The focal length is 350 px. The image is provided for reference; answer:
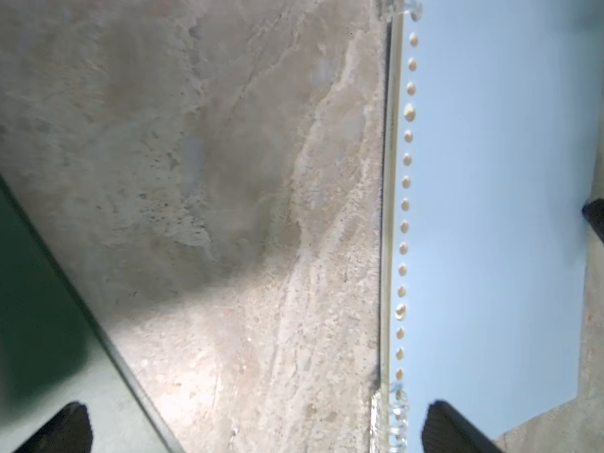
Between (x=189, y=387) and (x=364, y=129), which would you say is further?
(x=364, y=129)

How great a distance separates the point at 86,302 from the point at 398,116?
143mm

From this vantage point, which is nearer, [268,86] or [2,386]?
[2,386]

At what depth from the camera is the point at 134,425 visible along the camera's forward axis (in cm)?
11.9

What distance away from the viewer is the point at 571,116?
9.91 inches

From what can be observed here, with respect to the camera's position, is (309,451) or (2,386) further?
(309,451)

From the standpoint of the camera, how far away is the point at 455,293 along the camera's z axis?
8.04 inches

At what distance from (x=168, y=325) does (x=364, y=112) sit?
11.6 centimetres

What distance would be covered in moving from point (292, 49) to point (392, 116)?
55 millimetres

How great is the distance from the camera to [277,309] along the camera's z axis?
0.474 ft

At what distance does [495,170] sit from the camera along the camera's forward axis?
0.21 m

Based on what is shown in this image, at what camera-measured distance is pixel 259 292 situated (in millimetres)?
139

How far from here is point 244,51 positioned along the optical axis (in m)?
0.13

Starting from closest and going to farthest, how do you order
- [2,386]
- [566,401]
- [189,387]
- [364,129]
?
[2,386] < [189,387] < [364,129] < [566,401]

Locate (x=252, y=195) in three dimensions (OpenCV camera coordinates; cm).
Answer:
(-2.0, -1.1, 13.4)

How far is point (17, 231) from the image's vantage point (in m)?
0.09

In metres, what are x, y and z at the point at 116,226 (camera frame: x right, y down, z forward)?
(-0.062, 0.000, 0.109)

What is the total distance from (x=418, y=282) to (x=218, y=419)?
0.369 ft

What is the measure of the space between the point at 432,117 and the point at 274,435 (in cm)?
15.4

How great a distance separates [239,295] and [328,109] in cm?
8.0

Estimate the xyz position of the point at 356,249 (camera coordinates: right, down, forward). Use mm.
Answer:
(23, 10, 164)

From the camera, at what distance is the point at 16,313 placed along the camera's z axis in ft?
0.31

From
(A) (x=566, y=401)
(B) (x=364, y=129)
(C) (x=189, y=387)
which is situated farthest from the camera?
(A) (x=566, y=401)
